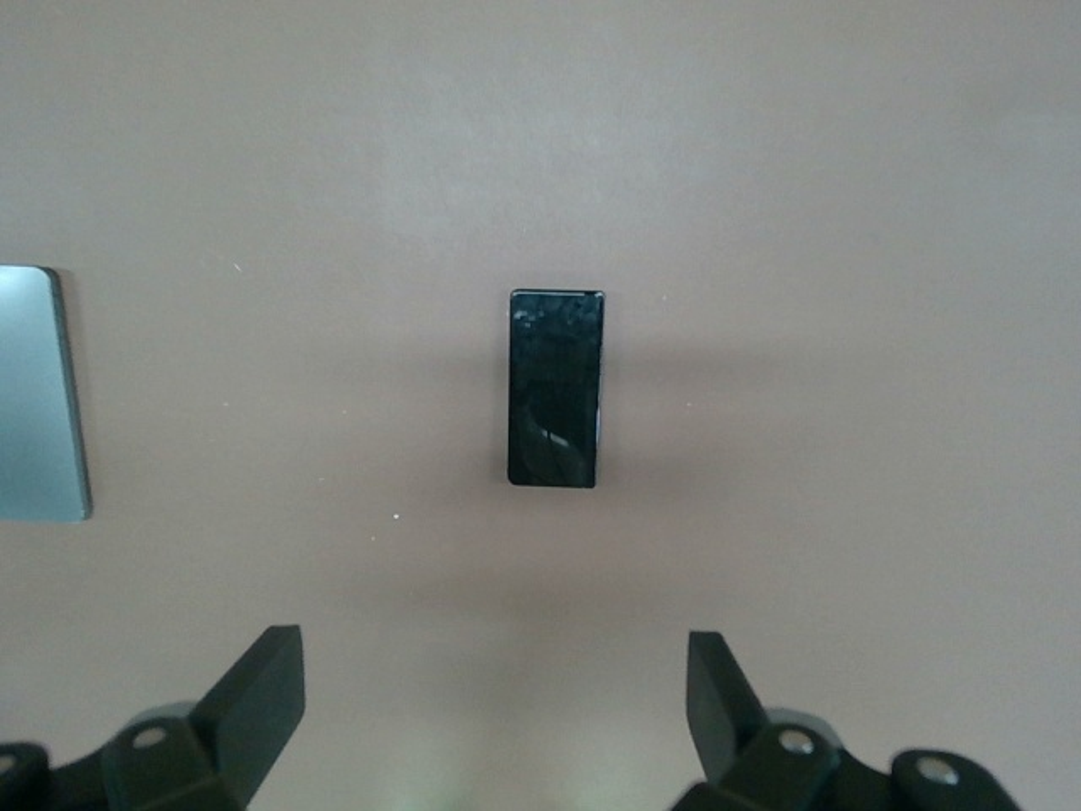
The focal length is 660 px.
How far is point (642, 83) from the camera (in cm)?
46.4
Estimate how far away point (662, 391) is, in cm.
51.8
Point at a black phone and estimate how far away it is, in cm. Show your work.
Position in the image: (558, 325)
Opposite edges: (553, 485), (557, 291)
Apparent size = √((557 - 553)² + (485 - 291)²) = 194 px
Actual size ≈ 15.4 cm
Depth = focal length · actual size / apparent size = 660 · 15.4 / 194 = 52.4 cm
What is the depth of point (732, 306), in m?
0.500
